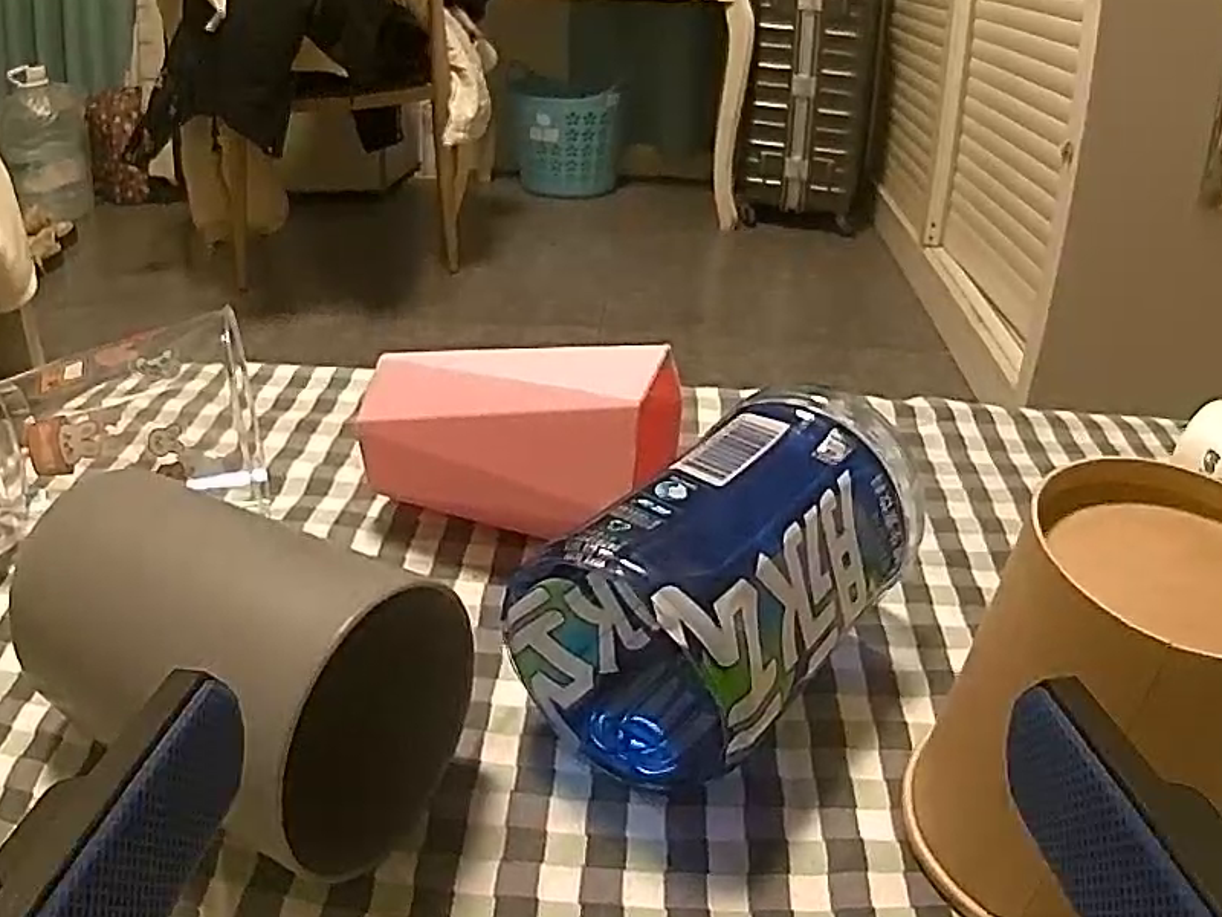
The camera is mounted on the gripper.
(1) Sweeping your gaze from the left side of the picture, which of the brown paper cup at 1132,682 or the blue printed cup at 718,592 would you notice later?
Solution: the brown paper cup
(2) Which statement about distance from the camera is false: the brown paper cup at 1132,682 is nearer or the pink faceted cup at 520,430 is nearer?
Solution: the pink faceted cup is nearer
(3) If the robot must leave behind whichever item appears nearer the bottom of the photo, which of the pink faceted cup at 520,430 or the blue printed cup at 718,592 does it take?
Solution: the pink faceted cup
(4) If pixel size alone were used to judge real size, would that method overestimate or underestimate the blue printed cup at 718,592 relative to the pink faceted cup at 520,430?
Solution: overestimate
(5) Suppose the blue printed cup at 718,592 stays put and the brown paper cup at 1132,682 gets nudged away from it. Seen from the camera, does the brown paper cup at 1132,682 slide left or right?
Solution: right
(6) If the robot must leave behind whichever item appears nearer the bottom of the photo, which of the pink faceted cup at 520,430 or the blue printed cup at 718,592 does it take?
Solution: the pink faceted cup
